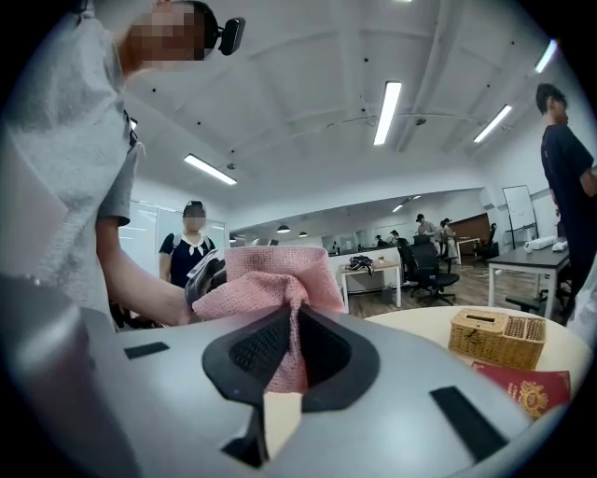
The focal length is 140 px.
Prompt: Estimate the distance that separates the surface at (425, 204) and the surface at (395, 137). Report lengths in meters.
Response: roughly 3.15 m

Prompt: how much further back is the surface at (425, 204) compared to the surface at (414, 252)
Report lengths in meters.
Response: roughly 2.17 m

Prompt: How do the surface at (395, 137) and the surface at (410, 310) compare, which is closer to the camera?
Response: the surface at (410, 310)

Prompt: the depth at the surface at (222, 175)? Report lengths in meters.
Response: roughly 2.49 m

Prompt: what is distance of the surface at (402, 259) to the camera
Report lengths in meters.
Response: roughly 2.47 m

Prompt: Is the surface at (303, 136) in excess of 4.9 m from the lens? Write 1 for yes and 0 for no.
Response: 0

